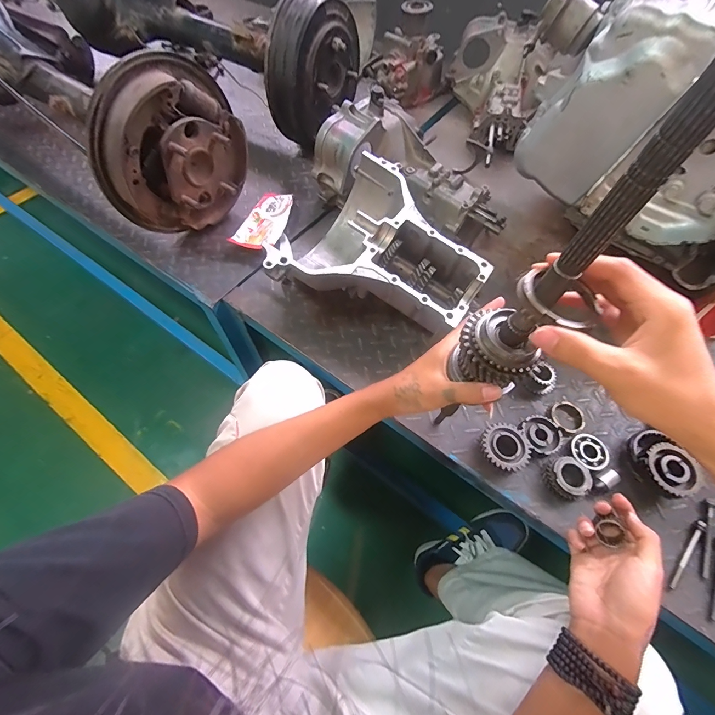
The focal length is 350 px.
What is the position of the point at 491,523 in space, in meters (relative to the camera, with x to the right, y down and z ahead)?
(0.304, 0.379, 0.795)

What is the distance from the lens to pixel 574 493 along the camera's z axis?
1.504 ft

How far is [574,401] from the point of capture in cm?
55.9

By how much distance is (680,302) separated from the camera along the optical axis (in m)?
0.227

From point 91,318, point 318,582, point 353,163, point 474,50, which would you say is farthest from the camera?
point 91,318

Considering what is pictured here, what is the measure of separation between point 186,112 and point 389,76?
0.569 m

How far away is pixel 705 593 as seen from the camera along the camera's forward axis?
43.6 centimetres

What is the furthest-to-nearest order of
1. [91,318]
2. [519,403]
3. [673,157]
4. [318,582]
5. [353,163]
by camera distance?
[91,318]
[318,582]
[353,163]
[519,403]
[673,157]

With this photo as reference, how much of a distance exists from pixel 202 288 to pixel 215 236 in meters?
0.136

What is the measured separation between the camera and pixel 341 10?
0.706 m

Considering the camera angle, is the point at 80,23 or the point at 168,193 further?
the point at 80,23

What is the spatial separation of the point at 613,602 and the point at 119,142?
2.708ft

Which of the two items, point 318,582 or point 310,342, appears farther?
point 318,582

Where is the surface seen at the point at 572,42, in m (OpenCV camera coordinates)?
(0.340, -0.499, 0.552)

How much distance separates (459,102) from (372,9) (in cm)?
37.1

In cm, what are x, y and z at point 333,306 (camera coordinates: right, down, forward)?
(-4.3, -9.1, 62.3)

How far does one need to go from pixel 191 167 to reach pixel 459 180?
19.23 inches

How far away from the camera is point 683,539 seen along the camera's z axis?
462 millimetres

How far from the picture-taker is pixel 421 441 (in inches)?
20.57

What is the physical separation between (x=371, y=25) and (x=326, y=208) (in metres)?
0.705

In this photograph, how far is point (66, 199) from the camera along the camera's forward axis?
78.4cm

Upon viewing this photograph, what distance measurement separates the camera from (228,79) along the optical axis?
3.386ft

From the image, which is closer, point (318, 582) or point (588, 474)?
point (588, 474)
